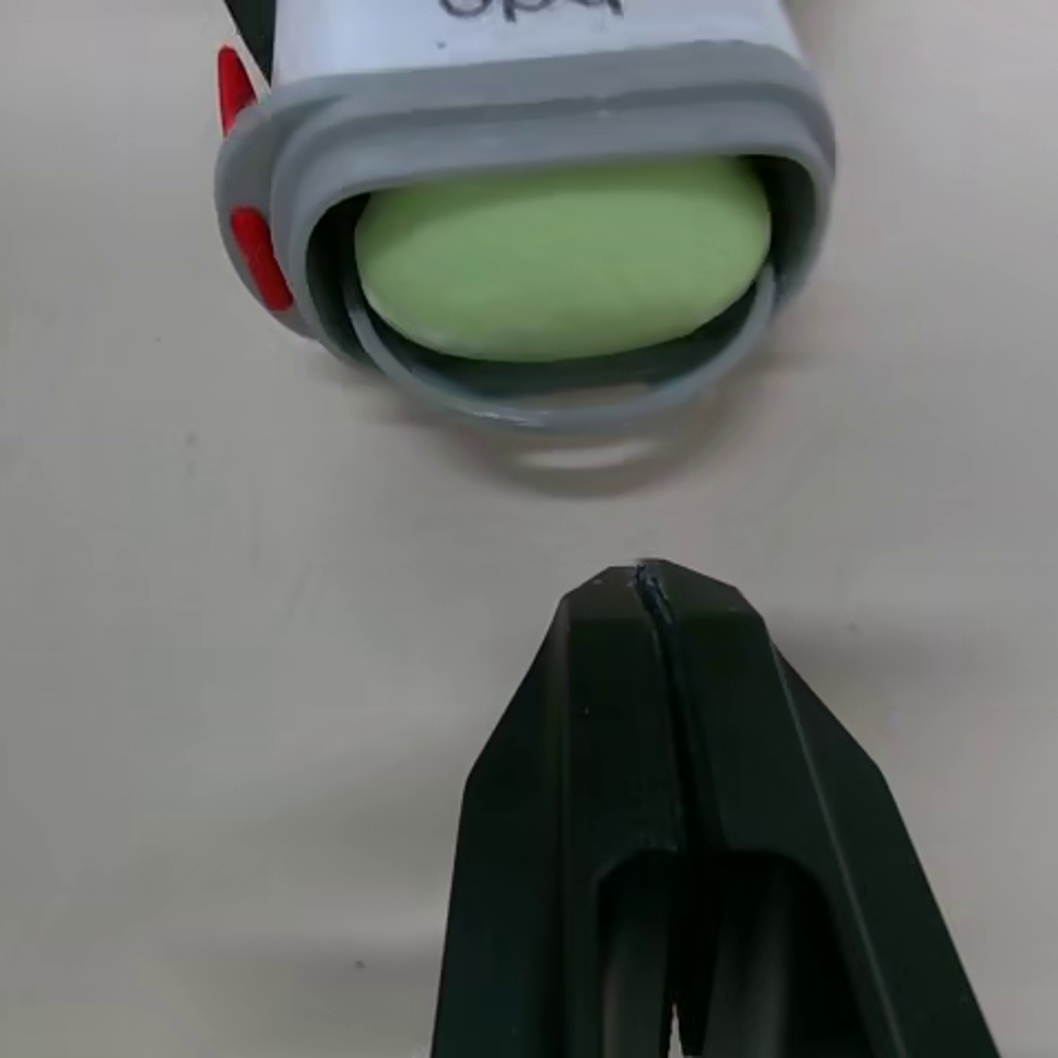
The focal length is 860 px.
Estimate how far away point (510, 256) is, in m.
0.098
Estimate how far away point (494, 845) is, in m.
0.060
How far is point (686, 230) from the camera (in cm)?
9.8
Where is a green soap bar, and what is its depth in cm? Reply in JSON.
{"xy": [545, 265], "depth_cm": 9.8}
